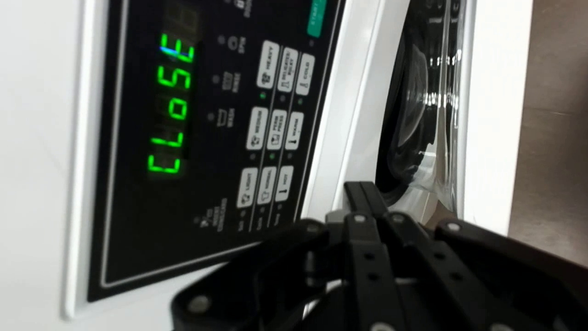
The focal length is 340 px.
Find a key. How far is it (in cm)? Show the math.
Location: (275, 128)
Edge pixels: (273, 150), (280, 110)
Span in pixels = √((280 − 273)² + (150 − 110)²) = 41 px
Real span ≈ 2.4 cm
Distance = focal length × real span ÷ span in pixels = 340 × 2.4 ÷ 41 = 19.9 cm
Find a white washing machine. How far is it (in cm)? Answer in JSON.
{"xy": [44, 138], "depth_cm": 11.6}
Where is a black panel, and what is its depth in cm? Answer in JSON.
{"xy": [142, 238], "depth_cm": 15.4}
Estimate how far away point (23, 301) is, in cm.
12.6
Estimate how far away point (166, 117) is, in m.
0.146
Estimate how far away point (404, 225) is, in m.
0.123
